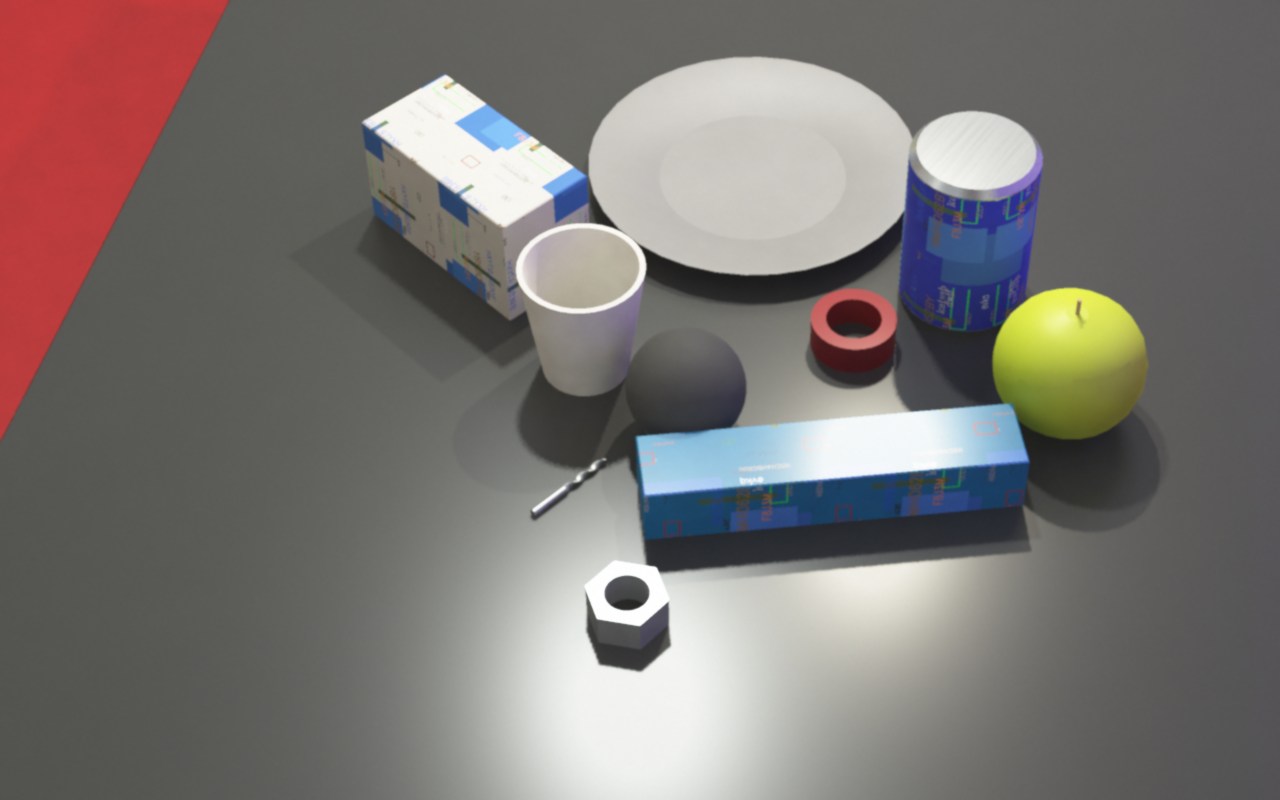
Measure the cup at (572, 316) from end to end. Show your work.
True size ≈ 9.5 cm
Opposite edges: (560, 390), (588, 224)
Size in the image = √((588 - 560)² + (390 - 224)²) = 168 px
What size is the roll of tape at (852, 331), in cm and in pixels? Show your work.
True size ≈ 4.8 cm
Opposite edges: (810, 331), (895, 331)
Size in the image = 895 - 810 = 85 px
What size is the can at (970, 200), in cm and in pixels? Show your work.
True size ≈ 12.5 cm
Opposite edges: (956, 330), (980, 112)
Size in the image = √((980 - 956)² + (330 - 112)²) = 219 px
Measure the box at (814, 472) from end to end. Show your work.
True size ≈ 20.7 cm
Opposite edges: (638, 488), (1026, 453)
Size in the image = √((1026 - 638)² + (488 - 453)²) = 390 px
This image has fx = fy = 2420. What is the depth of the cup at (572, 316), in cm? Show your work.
Distance from the camera = focal length · true size / size in the image = 2420 · 9.5 / 168 = 136.8 cm
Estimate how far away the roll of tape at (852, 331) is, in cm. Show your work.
Distance from the camera = focal length · true size / size in the image = 2420 · 4.8 / 85 = 136.7 cm
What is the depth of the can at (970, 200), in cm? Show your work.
Distance from the camera = focal length · true size / size in the image = 2420 · 12.5 / 219 = 138.1 cm
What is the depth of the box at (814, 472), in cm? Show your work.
Distance from the camera = focal length · true size / size in the image = 2420 · 20.7 / 390 = 128.4 cm
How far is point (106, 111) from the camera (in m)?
2.695
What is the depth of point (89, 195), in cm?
260.0
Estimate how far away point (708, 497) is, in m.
1.277
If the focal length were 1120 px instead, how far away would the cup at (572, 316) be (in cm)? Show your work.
Distance from the camera = focal length · true size / size in the image = 1120 · 9.5 / 168 = 63.3 cm
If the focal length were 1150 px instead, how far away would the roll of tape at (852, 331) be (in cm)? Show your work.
Distance from the camera = focal length · true size / size in the image = 1150 · 4.8 / 85 = 64.9 cm
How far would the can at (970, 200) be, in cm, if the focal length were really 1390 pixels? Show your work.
Distance from the camera = focal length · true size / size in the image = 1390 · 12.5 / 219 = 79.3 cm
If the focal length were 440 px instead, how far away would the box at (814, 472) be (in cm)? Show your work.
Distance from the camera = focal length · true size / size in the image = 440 · 20.7 / 390 = 23.4 cm
